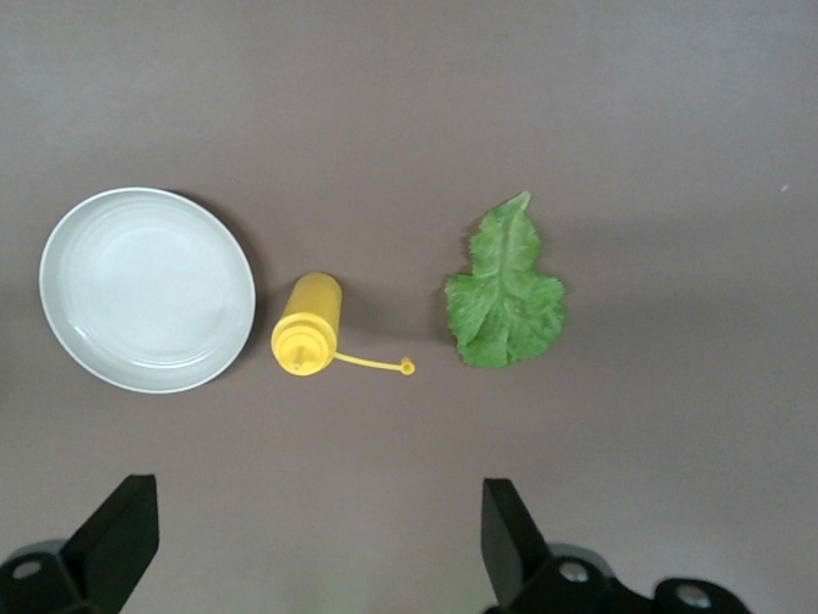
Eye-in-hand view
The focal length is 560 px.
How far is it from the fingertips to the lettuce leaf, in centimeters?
Distance is 39.7 cm.
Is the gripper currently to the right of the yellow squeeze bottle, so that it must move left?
Yes.
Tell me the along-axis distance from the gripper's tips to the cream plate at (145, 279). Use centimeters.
About 37.3 cm along the axis.
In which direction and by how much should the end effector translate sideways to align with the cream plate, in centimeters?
Close to 19.1 cm left.
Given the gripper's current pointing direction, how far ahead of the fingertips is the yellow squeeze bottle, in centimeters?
22.8 cm forward.
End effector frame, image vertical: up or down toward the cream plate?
The answer is up.
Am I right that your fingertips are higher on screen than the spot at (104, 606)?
Yes.
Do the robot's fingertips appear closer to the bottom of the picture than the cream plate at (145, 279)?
Yes.
